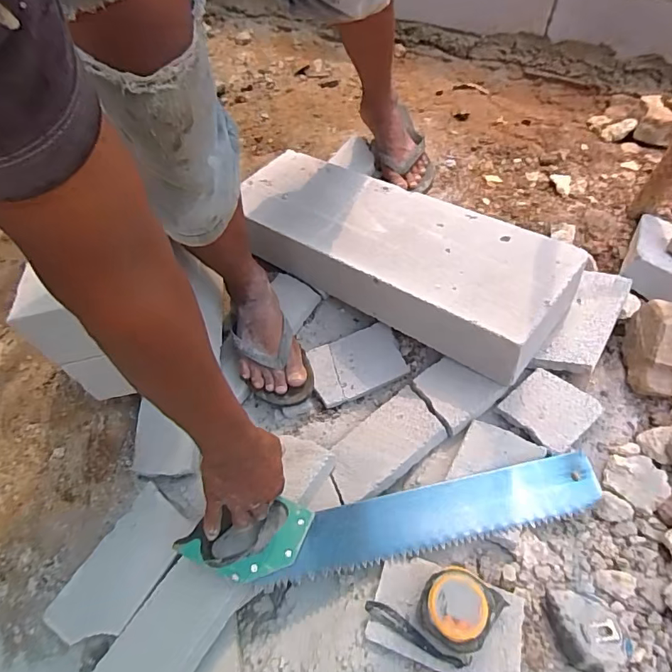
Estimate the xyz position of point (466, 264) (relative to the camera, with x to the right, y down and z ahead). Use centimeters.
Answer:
(19.1, -10.4, 67.7)

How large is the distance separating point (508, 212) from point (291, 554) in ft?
2.384

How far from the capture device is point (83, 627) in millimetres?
585

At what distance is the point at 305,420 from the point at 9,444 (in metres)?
0.497

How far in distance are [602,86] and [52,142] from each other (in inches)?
58.76

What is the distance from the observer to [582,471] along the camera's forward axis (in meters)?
0.595

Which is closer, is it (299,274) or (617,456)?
(617,456)

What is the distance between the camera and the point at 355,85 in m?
1.363

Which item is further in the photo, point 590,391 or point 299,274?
point 299,274

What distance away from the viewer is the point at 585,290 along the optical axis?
747 millimetres

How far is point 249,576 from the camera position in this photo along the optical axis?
55.8 cm

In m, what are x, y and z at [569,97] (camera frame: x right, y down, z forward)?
(0.651, -0.663, 1.292)

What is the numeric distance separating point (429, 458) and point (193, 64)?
51.8 cm

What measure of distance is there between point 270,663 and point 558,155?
3.605 ft

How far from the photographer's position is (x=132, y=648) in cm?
57.9

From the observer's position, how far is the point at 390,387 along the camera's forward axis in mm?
761

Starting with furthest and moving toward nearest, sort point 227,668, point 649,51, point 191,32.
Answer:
point 649,51
point 227,668
point 191,32

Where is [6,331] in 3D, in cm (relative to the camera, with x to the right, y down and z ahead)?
(-64.5, -0.9, 91.0)

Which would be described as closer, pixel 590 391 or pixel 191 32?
pixel 191 32

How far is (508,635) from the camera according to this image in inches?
20.27

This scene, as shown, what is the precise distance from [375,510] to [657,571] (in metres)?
0.349

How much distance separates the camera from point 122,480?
0.718m

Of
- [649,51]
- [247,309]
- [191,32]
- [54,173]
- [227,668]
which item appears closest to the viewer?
[54,173]
